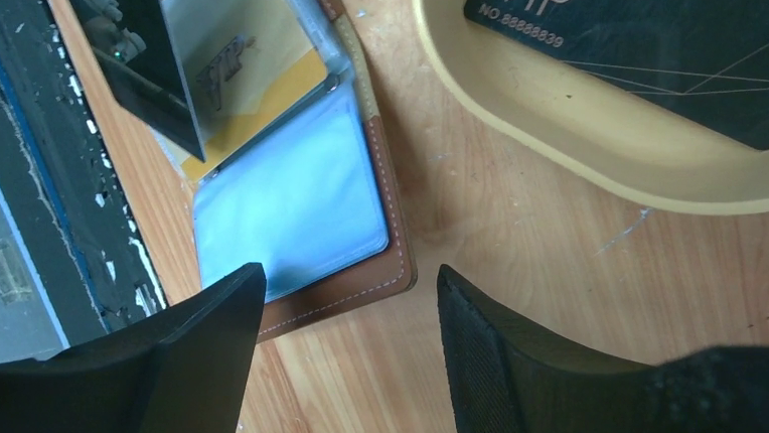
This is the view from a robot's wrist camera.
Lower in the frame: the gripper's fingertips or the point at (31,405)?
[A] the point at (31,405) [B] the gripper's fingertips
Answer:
[A]
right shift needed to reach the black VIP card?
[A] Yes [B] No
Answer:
[A]
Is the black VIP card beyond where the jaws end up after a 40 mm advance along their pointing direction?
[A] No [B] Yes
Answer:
[A]
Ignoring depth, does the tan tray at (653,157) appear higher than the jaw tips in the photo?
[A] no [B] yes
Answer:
[B]
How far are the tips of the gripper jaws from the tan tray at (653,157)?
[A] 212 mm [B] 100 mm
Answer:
[B]
